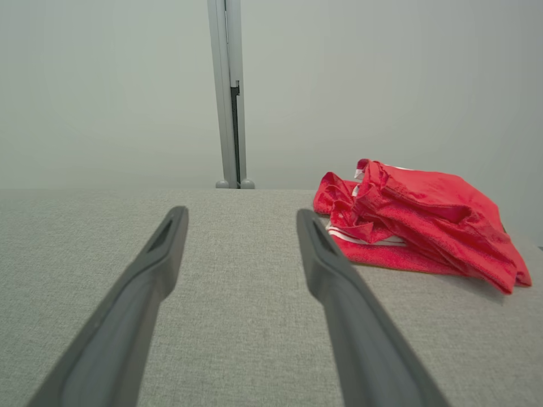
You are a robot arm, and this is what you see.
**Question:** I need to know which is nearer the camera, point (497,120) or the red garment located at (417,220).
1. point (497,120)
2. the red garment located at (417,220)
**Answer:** 2

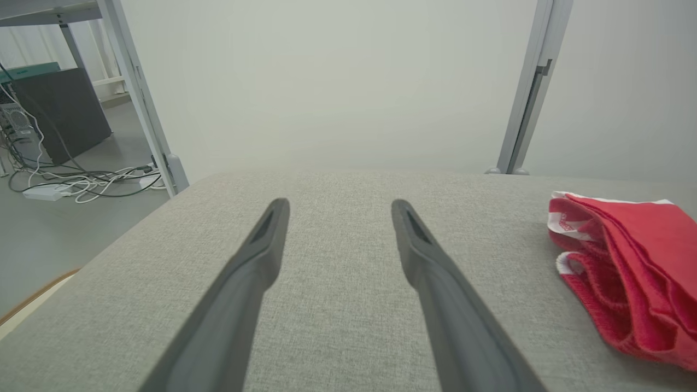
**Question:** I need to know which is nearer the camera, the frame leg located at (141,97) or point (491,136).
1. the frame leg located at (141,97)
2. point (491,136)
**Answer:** 2

